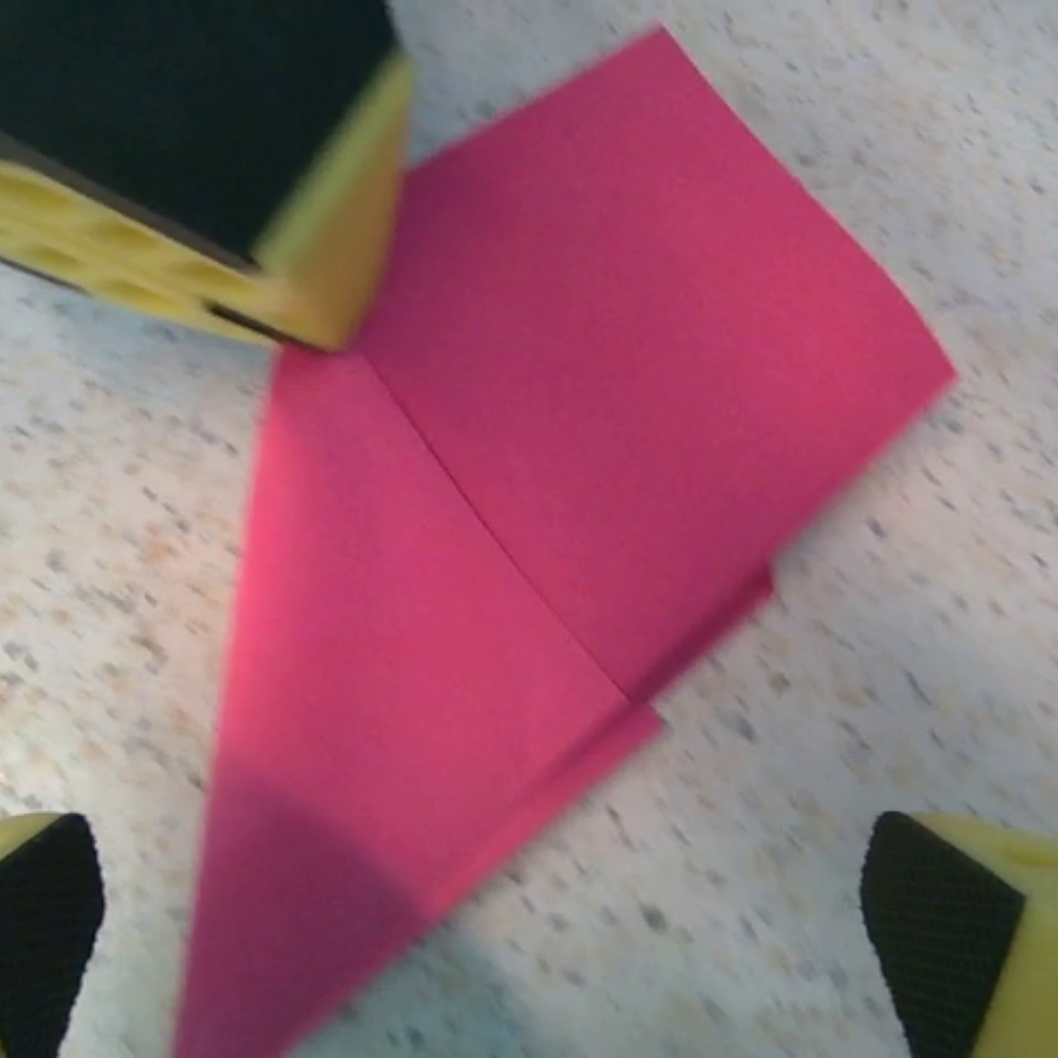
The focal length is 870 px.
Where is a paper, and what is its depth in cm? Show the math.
Location: (629, 358)
Opposite edges: (267, 416), (648, 735)
Apparent size = √((648 − 267)² + (735 − 416)²) = 497 px
True size ≈ 8.6 cm
Depth = focal length × true size ÷ apparent size = 870 × 8.6 ÷ 497 = 15.1 cm
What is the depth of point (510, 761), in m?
0.142
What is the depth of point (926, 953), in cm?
8.2
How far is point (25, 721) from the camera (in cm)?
14.7
